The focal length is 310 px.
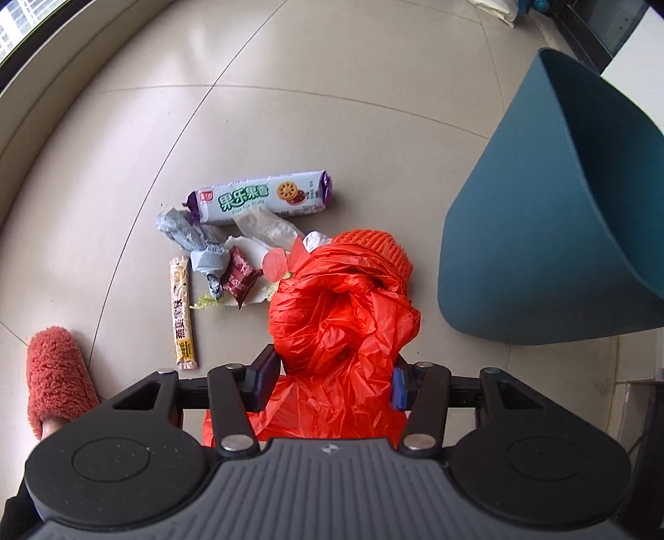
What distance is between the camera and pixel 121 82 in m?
0.516

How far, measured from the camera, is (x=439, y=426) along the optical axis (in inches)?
2.57

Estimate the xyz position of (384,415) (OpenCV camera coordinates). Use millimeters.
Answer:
(23, 58, 119)

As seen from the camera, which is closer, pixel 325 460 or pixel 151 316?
pixel 325 460

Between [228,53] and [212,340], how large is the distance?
59.7cm

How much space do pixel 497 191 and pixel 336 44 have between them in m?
0.544

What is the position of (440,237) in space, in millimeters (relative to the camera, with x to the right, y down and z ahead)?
(160, -56, 427)

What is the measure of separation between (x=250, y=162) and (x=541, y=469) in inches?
19.35

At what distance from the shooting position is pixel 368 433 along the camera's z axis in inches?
4.68

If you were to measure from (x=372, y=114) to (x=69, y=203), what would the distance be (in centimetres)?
59.4

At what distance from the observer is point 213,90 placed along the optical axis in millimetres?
498

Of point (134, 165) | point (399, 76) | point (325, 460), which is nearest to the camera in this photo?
point (325, 460)

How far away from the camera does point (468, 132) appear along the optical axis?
487mm

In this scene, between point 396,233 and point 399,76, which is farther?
point 399,76

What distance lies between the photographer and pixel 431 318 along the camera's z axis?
0.395 metres

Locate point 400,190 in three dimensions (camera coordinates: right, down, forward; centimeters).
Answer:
(10.6, -12.8, 44.6)

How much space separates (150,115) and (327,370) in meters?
0.615

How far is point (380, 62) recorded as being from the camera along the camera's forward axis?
533 millimetres

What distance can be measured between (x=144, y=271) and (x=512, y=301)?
46.2 cm

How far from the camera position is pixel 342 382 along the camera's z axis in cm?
12.6

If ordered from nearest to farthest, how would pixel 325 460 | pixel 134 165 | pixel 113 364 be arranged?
pixel 325 460 → pixel 113 364 → pixel 134 165

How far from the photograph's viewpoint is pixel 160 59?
53.4 cm

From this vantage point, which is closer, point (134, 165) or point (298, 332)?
point (298, 332)
